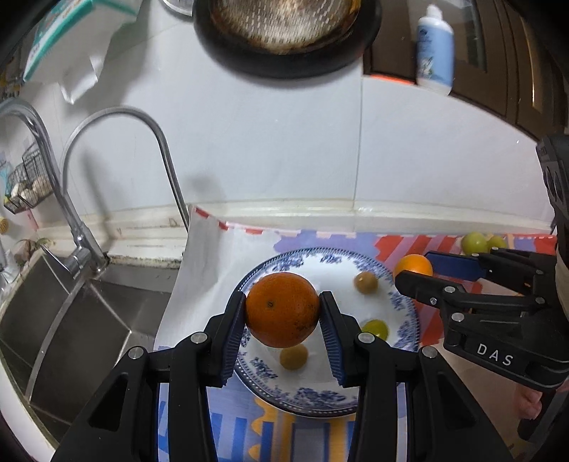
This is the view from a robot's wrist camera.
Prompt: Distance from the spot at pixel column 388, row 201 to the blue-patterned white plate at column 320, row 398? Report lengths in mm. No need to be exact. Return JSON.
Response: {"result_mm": 289}

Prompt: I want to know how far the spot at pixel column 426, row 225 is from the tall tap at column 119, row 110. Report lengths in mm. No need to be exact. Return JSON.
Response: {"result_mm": 444}

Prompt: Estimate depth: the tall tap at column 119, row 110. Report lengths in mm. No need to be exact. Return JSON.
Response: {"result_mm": 133}

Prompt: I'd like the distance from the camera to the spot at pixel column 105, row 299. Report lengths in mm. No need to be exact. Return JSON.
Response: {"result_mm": 284}

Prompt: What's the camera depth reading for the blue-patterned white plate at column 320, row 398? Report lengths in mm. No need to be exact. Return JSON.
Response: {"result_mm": 154}

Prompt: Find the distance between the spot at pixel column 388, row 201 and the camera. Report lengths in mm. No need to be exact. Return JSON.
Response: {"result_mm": 312}

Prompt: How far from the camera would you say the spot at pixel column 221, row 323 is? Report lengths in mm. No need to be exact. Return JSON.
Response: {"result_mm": 90}

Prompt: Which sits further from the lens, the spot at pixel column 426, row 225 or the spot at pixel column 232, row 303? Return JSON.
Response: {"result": "spot at pixel column 426, row 225"}

